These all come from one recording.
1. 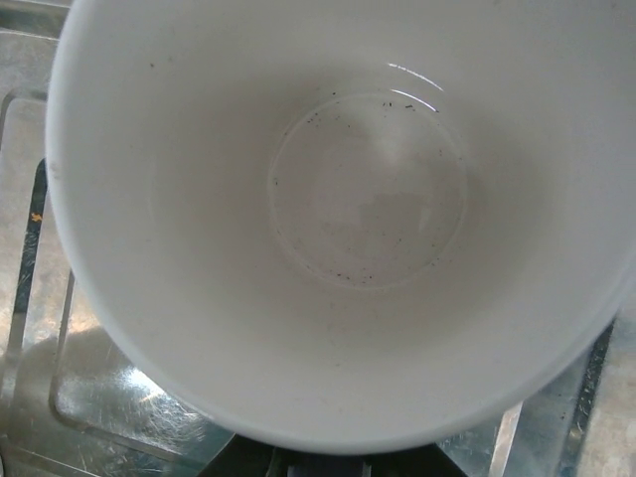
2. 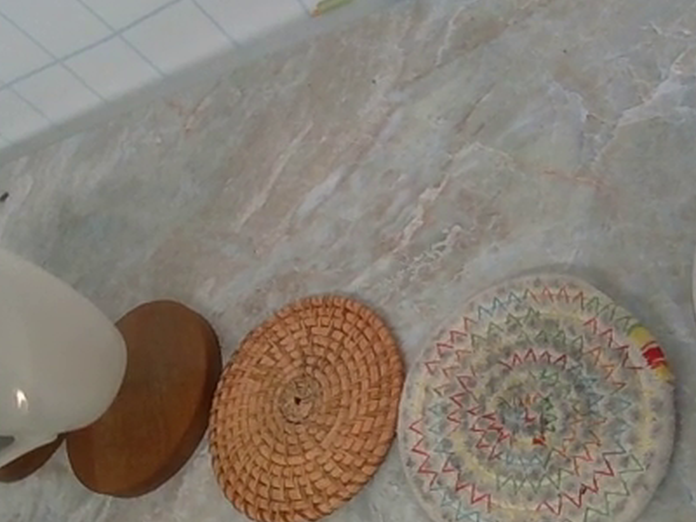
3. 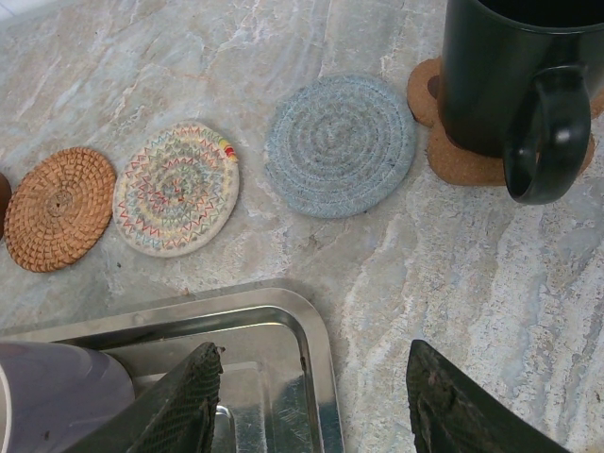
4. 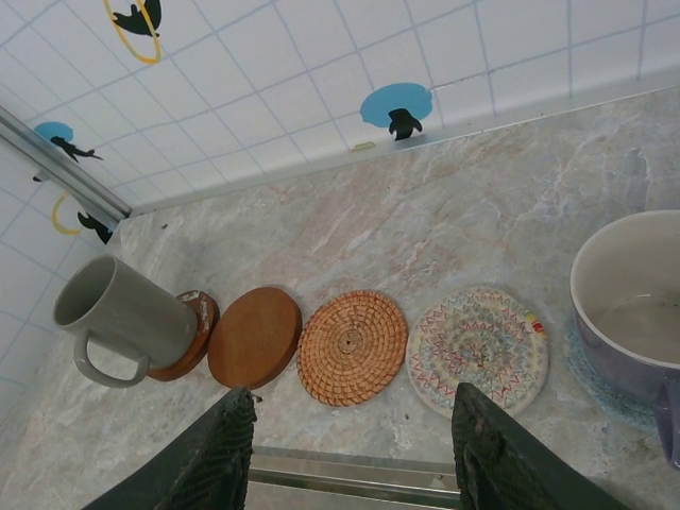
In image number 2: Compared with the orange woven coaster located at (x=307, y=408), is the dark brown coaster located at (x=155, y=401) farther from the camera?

yes

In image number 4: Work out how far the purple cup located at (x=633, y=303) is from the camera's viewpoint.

approximately 27.3cm

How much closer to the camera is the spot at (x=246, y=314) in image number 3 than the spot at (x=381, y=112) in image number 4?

28.3cm

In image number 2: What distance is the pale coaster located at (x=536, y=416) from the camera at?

approximately 24.1cm

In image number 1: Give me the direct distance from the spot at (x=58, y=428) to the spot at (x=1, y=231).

approximately 8.6cm

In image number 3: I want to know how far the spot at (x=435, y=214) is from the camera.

approximately 22.3cm

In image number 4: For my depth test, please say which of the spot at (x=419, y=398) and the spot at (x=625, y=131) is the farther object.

the spot at (x=625, y=131)

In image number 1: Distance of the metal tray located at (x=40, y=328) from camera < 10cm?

no

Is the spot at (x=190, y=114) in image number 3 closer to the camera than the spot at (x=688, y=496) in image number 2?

no

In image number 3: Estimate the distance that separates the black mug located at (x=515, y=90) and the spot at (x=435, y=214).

approximately 8.4cm

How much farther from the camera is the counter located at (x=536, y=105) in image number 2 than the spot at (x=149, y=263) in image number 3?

5.1cm

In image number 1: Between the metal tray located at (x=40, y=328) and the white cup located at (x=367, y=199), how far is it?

approximately 14.6cm

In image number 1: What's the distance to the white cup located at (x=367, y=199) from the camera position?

approximately 12.8cm

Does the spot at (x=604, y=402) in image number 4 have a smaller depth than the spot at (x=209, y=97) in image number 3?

yes

